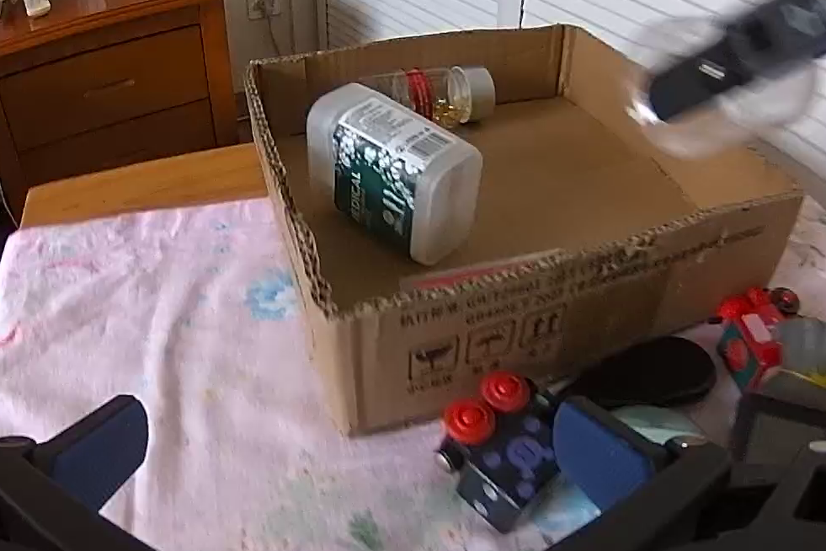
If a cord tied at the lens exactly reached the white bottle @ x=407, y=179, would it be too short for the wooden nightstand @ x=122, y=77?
yes
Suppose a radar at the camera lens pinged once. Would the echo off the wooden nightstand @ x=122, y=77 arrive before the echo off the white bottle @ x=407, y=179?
no
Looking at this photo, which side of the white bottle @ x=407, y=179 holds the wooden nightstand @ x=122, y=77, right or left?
left
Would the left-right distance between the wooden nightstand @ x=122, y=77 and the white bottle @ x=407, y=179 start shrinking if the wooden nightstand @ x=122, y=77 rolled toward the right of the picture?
yes
